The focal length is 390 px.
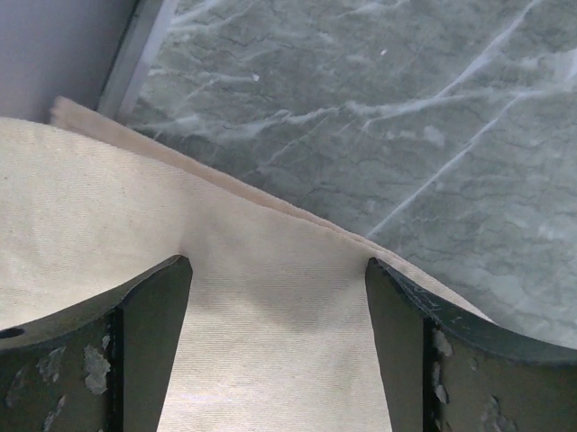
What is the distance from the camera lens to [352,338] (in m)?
0.156

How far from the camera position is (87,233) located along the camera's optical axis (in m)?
0.145

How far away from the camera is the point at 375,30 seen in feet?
0.438

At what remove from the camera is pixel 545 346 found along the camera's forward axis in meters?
0.068

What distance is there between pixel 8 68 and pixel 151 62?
46 mm

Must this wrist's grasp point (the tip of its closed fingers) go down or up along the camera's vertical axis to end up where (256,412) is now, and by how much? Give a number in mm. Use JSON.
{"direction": "down", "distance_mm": 65}

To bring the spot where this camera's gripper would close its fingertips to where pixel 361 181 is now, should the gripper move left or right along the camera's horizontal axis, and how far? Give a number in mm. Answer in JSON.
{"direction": "right", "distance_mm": 32}

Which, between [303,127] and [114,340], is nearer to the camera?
[114,340]

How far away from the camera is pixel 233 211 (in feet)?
0.469

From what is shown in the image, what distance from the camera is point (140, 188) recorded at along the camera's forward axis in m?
0.142

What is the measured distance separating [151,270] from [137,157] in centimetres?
4.4

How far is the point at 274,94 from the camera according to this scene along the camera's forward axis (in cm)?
13.9

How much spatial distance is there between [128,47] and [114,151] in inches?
1.48

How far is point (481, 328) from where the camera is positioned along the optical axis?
0.262 ft

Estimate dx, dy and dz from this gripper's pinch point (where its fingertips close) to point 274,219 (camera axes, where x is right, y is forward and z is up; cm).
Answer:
(-0.1, -0.6, 1.7)

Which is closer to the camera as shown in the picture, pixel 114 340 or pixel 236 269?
pixel 114 340

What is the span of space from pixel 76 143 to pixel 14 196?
0.102ft

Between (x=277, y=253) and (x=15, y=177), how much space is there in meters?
0.099

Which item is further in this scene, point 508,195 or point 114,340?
point 508,195

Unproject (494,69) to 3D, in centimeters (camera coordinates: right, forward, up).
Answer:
(7.2, 13.5, 5.1)

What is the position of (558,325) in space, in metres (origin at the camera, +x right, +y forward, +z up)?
(0.110, 0.155, -0.045)

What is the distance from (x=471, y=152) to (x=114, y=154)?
13.0 centimetres

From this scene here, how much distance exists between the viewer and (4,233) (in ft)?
0.475

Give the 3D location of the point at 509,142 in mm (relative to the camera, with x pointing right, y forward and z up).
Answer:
(81, 140, 27)

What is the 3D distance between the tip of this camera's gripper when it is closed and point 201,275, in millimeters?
29
